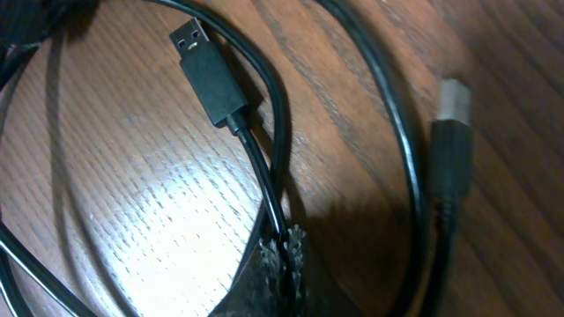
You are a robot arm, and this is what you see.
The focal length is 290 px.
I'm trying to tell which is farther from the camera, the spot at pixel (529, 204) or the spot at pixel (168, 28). the spot at pixel (168, 28)
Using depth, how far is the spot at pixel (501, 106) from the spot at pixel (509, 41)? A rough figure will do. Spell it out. twenty millimetres
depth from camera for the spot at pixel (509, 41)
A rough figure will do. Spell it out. eighty-eight millimetres
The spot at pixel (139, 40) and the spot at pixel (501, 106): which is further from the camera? the spot at pixel (139, 40)
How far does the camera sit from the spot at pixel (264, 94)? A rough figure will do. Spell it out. one hundred one millimetres
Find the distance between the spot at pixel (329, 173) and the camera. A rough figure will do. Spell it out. ninety-seven millimetres
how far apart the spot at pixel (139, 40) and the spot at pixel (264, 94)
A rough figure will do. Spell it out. fifty-four millimetres
